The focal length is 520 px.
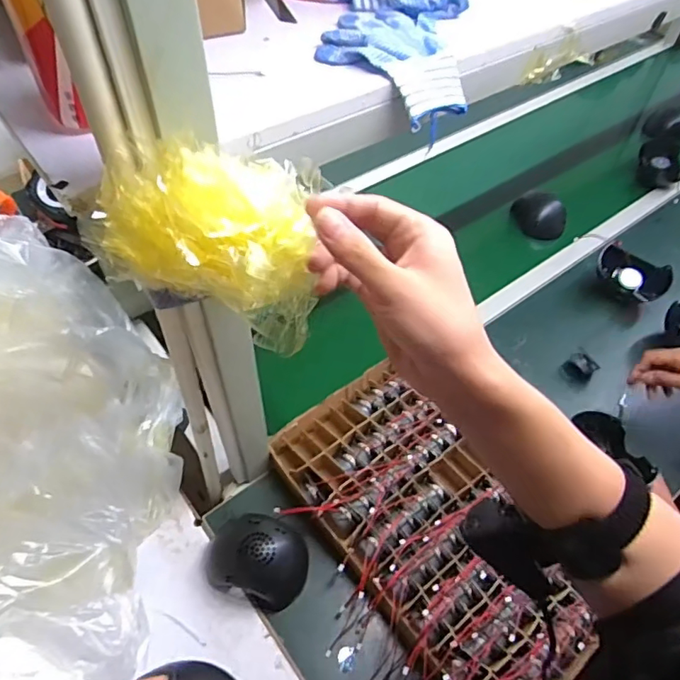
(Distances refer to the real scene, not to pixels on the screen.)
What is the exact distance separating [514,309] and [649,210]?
0.515 meters

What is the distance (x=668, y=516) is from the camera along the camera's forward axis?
32.2 centimetres

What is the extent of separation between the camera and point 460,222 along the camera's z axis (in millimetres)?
1243

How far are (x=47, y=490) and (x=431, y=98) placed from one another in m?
0.590

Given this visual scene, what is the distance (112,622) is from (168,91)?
46.8 centimetres

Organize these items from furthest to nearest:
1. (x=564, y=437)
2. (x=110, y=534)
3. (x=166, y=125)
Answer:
(x=110, y=534) → (x=166, y=125) → (x=564, y=437)

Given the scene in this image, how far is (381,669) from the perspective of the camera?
611mm

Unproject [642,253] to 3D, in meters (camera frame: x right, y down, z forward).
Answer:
(0.669, -0.192, 1.155)

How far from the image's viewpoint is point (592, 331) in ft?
3.228

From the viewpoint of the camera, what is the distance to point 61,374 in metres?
0.759

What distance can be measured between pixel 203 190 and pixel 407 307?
14.0 cm

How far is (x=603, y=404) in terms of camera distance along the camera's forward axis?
887 millimetres

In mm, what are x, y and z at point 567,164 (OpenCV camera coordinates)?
(561, -433, 1293)

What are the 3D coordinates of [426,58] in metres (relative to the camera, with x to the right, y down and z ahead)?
(0.082, -0.269, 0.499)

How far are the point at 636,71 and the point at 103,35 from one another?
2.341m

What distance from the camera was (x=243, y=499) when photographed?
29.85 inches

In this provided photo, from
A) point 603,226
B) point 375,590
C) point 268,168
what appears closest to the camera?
point 268,168

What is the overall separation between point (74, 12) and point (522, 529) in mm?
391

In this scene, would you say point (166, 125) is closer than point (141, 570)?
Yes

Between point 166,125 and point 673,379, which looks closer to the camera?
point 166,125

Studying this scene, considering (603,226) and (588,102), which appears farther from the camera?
(588,102)

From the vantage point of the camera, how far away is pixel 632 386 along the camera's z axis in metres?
0.853

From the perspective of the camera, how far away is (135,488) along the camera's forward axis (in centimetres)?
68.2
